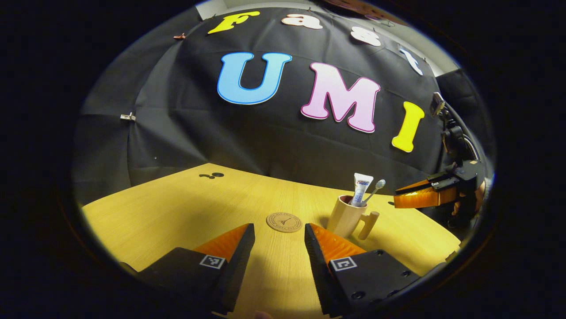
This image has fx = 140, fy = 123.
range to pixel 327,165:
24.9 inches
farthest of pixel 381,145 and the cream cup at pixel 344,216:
pixel 381,145
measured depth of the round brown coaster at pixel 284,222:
13.0 inches
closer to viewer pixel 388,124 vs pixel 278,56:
pixel 278,56
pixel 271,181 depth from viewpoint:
24.8 inches
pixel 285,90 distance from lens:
20.4 inches
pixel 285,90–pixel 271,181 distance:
17.9 inches
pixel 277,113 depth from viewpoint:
22.0 inches
